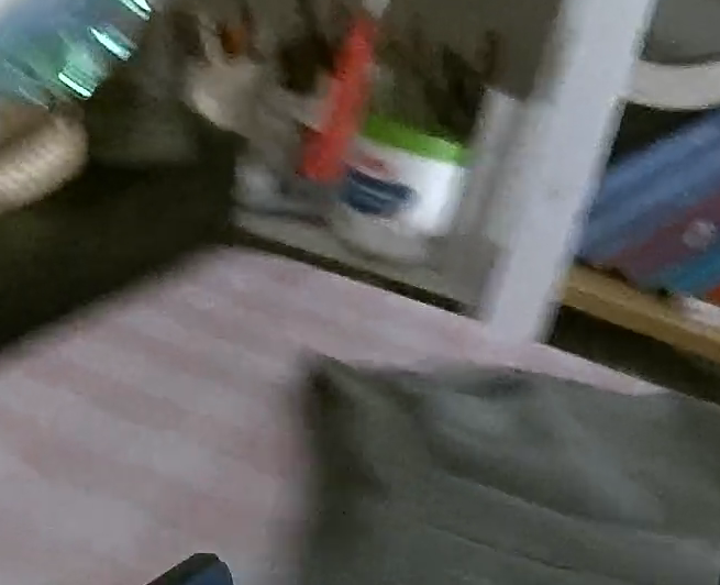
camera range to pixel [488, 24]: 0.77 m.
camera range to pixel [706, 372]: 0.58 m.
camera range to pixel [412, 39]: 0.72 m.
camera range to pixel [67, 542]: 0.23 m.
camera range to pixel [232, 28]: 0.73 m.
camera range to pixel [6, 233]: 0.38 m.
